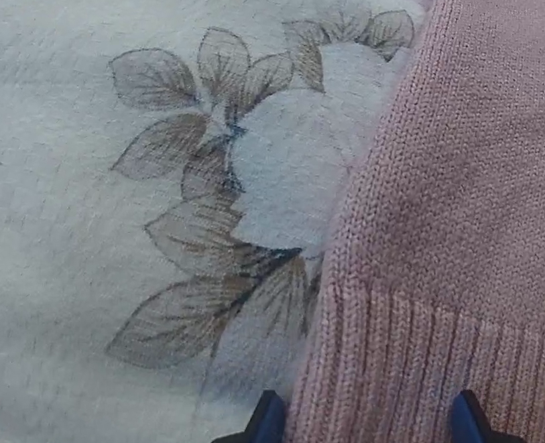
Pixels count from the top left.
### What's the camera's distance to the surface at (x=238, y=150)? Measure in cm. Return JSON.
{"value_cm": 12.4}

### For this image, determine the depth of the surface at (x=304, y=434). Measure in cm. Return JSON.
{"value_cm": 9.6}

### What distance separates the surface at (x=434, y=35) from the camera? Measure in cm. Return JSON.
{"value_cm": 13.2}

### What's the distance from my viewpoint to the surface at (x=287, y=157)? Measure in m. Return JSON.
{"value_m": 0.125}

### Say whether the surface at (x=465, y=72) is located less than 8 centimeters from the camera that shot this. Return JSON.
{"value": false}

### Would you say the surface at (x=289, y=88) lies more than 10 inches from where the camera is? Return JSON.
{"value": false}

